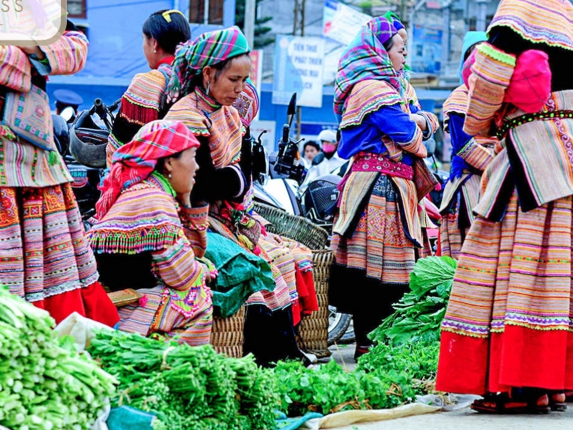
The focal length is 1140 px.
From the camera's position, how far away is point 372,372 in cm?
587

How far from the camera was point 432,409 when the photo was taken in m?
5.57

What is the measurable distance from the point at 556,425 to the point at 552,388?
165 mm

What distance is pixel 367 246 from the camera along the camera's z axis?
312 inches

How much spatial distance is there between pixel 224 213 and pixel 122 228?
1169 mm

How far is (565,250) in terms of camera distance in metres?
5.26

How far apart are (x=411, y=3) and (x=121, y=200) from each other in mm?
55513

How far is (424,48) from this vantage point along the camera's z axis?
52.2 metres

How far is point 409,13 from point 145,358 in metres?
54.0

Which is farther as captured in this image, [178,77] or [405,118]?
[405,118]

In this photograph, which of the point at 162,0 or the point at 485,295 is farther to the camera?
the point at 162,0

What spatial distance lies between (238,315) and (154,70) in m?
1.62

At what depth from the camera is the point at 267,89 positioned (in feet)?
115

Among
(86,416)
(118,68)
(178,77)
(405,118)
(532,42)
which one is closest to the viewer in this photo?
(86,416)

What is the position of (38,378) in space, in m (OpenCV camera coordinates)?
(-0.84, 0.56, 3.89)

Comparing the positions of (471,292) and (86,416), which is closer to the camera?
(86,416)

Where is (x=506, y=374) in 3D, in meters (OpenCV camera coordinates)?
(1.00, 0.72, 5.15)

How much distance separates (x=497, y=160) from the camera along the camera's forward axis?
5477 millimetres

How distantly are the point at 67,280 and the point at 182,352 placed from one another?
946 millimetres

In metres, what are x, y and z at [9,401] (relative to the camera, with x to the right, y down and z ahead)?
(-0.91, 0.61, 3.77)

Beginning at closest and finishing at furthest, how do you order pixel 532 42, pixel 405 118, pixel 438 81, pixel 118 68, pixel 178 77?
pixel 532 42 < pixel 178 77 < pixel 405 118 < pixel 118 68 < pixel 438 81

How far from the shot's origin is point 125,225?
529 cm

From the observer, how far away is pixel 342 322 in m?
9.08
